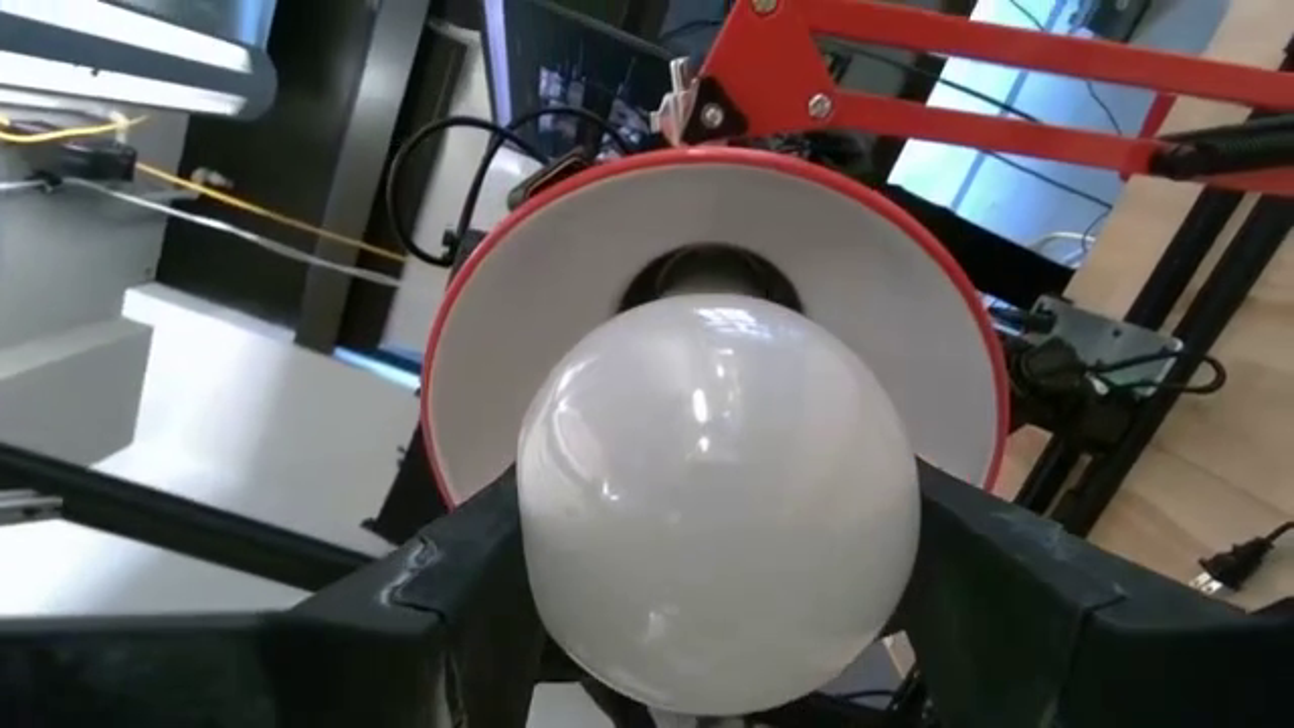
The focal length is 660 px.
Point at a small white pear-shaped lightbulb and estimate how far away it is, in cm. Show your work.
Pixel: (708, 516)
Endpoints: (523, 522), (919, 486)
Size in the image = √((919 − 523)² + (522 − 486)²) = 398 px
Actual size ≈ 5.0 cm
Distance from the camera = focal length × actual size ÷ size in the image = 660 × 5.0 ÷ 398 = 8.3 cm
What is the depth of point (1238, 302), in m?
0.52
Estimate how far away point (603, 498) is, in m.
0.08
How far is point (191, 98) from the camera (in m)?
1.68
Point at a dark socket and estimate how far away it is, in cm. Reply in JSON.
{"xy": [698, 274], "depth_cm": 13.5}
